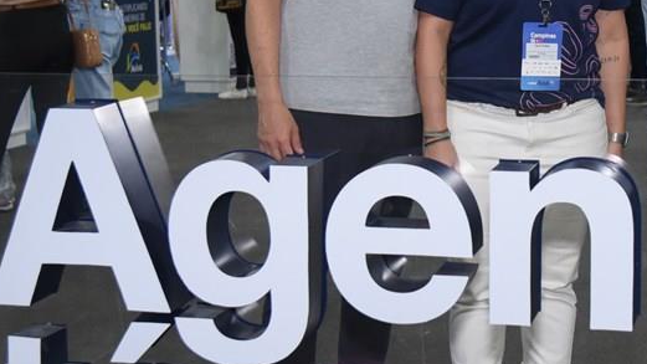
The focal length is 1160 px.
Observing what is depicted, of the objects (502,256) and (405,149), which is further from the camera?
(405,149)

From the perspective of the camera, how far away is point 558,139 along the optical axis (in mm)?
1971

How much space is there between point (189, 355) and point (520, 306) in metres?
0.57

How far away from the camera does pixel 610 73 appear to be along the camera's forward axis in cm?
209

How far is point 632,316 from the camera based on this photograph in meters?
1.72

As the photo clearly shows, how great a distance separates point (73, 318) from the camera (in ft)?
6.66

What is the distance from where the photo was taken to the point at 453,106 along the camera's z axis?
2.05 meters

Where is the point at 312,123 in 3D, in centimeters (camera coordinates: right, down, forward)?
(-2, -10, 206)

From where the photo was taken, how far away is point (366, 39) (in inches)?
84.3

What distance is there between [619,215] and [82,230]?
0.85 meters

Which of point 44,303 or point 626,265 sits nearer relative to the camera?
point 626,265

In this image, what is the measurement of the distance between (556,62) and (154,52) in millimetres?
1893

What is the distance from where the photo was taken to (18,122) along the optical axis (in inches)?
77.1

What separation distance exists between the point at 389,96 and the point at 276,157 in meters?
0.23

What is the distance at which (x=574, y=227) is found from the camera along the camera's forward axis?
1.89 metres

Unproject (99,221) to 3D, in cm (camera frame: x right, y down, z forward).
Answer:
(-35, 6, 189)

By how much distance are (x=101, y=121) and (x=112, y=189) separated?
109 millimetres

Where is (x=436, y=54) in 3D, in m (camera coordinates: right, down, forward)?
(0.20, -0.23, 2.06)

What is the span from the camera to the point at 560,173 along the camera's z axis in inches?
68.0

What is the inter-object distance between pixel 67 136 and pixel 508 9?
0.77m
